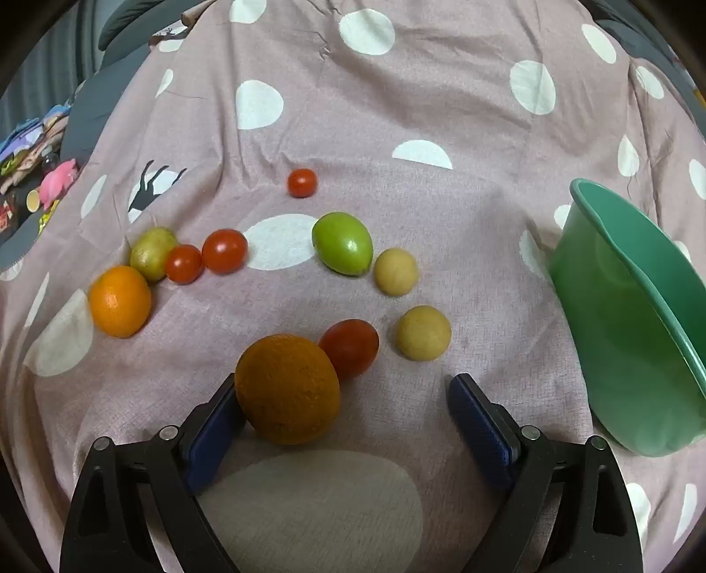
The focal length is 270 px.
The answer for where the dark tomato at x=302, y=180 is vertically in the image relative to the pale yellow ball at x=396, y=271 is up.
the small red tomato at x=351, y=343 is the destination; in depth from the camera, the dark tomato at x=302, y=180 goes closer
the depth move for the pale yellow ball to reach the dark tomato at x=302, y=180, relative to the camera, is farther
